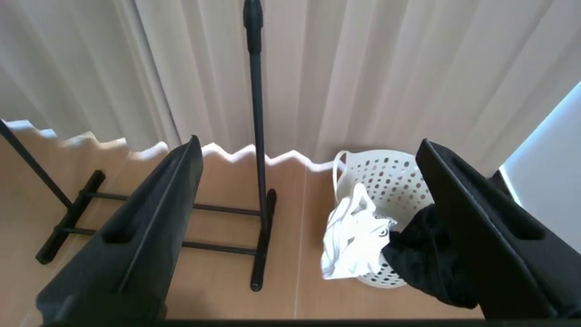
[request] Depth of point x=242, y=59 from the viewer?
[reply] about 103.4 cm
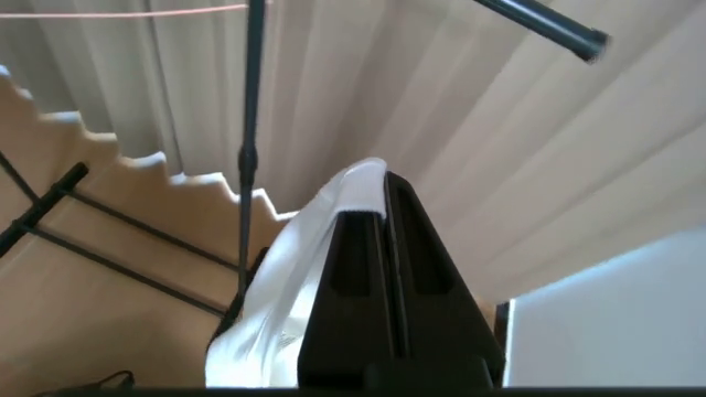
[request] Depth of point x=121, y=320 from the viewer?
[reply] about 112.7 cm
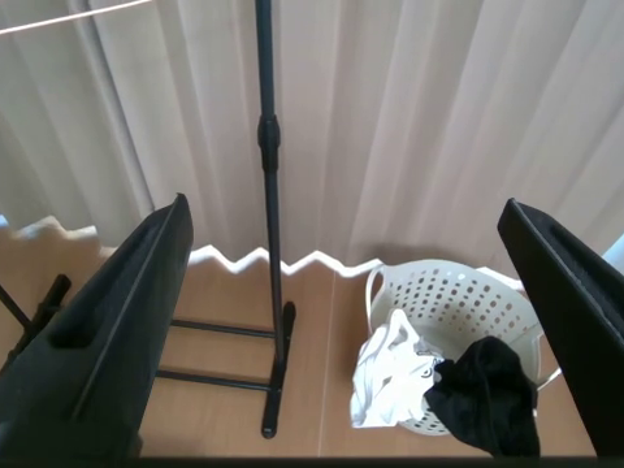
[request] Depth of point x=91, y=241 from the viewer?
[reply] about 151.2 cm
